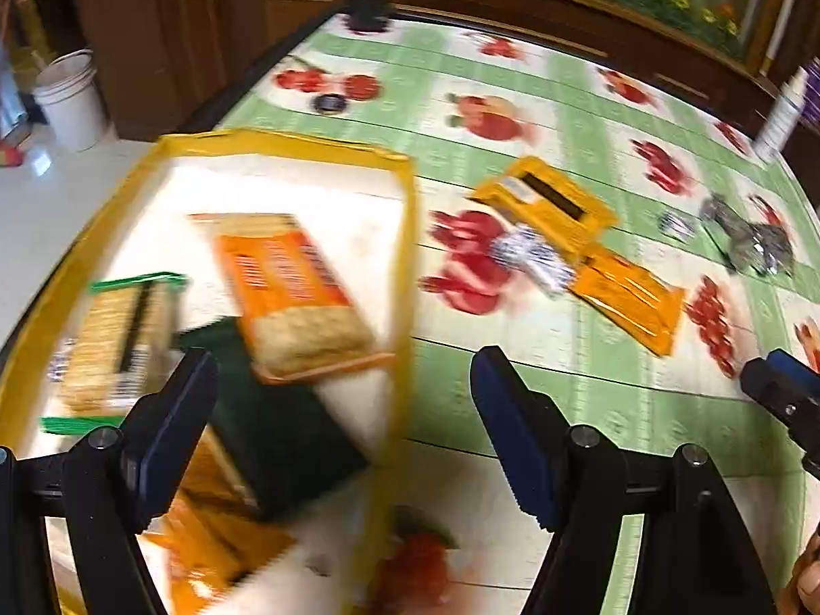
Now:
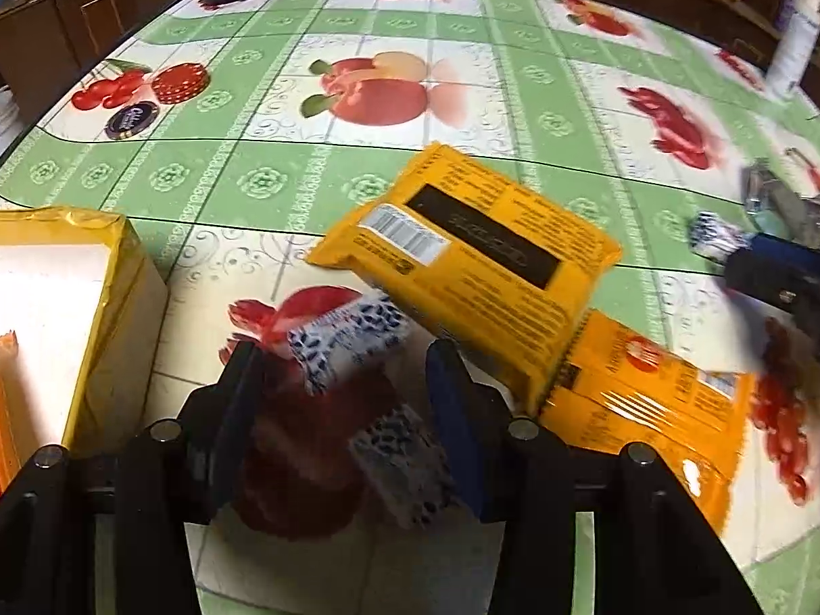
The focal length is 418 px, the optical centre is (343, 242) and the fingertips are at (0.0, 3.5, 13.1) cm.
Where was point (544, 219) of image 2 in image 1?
[581, 197]
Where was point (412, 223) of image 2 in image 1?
[522, 186]
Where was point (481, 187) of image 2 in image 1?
[552, 177]
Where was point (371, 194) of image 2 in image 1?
[494, 173]
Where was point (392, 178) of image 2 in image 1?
[504, 168]
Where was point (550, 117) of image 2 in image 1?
[586, 151]
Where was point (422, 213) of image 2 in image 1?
[526, 182]
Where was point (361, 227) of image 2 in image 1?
[497, 184]
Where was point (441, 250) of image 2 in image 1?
[535, 199]
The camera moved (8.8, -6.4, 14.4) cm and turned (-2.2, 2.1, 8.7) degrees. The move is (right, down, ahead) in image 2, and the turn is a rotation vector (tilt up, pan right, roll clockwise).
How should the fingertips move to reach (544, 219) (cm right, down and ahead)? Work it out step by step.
Same point in image 1: (581, 197)
Lens distortion: too large to triangulate
Depth by eye ≈ 14.1 cm
Right of the camera ≈ 7.4 cm
Down from the camera ≈ -0.8 cm
From the fingertips = (right, down, depth) − fingertips = (7.4, -0.8, 14.1) − (0.0, 3.5, 13.1) = (7.4, -4.3, 1.0) cm
Between the fingers? no
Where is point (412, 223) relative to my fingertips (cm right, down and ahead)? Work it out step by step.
Same point in image 1: (522, 186)
Lens distortion: too large to triangulate
Depth by eye ≈ 14.3 cm
Right of the camera = (x − centre x) × depth / focal length = (412 − 343) × 14.3 / 418 = 2.4 cm
Down from the camera = (y − centre y) × depth / focal length = (223 − 242) × 14.3 / 418 = -0.7 cm
From the fingertips = (right, down, depth) − fingertips = (2.4, -0.7, 14.3) − (0.0, 3.5, 13.1) = (2.4, -4.2, 1.2) cm
Between the fingers? no
